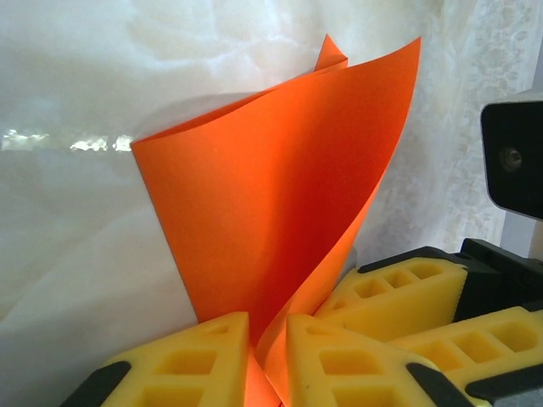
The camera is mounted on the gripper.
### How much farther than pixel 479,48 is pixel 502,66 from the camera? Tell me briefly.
Around 6.0 cm, I think.

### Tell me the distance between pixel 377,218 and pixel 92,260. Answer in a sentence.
The distance is about 12.5 cm.

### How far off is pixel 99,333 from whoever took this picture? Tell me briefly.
Around 6.8 cm.

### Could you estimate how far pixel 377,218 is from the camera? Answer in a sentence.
The depth is 15.6 cm.

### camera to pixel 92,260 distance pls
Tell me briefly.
Roughly 6.5 cm.

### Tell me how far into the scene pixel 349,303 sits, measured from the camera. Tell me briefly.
About 11.2 cm.

